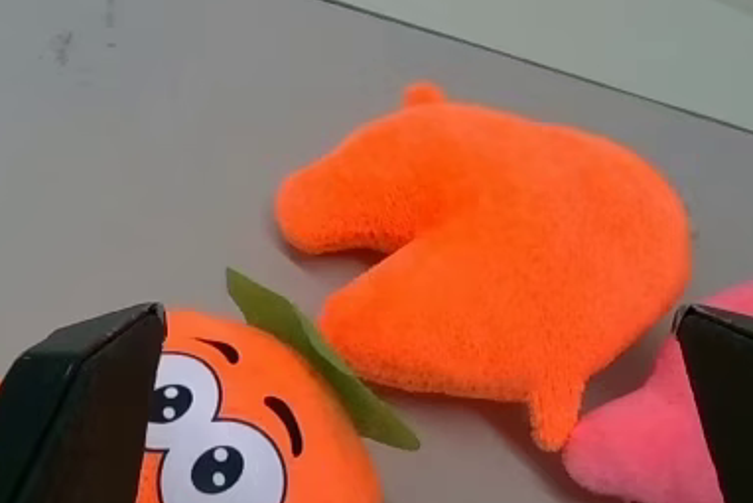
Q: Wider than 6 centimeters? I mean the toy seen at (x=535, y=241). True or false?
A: true
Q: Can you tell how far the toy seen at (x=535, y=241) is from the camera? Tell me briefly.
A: Looking through the camera, the toy seen at (x=535, y=241) is about 19.4 centimeters away.
